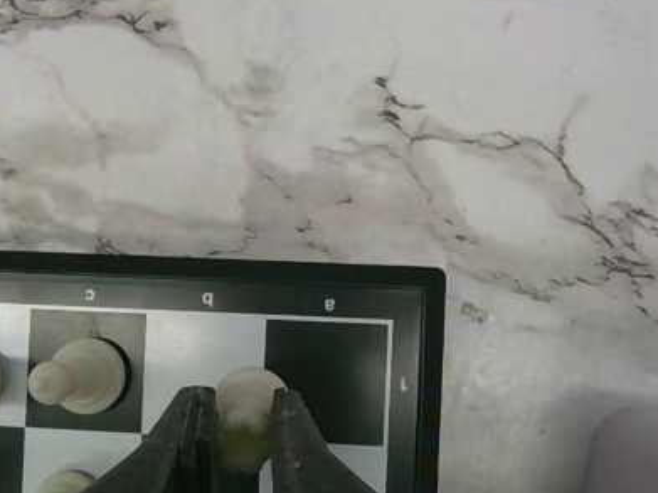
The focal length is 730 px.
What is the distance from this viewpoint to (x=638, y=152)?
0.213 m

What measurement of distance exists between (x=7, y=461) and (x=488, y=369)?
134 mm

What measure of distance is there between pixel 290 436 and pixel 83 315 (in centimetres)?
10.0

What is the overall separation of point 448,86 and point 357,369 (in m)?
0.085

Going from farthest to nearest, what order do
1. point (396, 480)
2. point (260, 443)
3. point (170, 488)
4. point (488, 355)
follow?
point (488, 355), point (396, 480), point (260, 443), point (170, 488)

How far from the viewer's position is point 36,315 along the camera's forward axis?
189mm

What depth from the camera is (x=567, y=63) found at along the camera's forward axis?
21.6 cm

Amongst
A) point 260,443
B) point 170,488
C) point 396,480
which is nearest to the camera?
point 170,488

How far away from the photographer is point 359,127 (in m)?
0.213

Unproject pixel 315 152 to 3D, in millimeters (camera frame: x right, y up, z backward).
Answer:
(-4, 26, -212)

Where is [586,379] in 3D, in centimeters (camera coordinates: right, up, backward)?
(7.1, -3.7, -20.6)

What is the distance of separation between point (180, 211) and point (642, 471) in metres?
0.137

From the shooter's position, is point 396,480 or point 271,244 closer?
point 396,480

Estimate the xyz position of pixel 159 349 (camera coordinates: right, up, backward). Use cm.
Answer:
(-4.5, -2.7, -18.8)

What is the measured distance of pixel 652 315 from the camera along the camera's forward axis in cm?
20.8

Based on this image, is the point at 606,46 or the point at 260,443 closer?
the point at 260,443

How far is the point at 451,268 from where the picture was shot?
0.209 meters

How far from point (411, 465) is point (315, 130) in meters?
0.096

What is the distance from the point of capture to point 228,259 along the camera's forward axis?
0.193m

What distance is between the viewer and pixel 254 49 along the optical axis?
8.45 inches

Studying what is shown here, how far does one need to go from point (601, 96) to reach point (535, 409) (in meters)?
0.089

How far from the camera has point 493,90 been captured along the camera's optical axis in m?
0.214

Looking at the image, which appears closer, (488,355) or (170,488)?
(170,488)
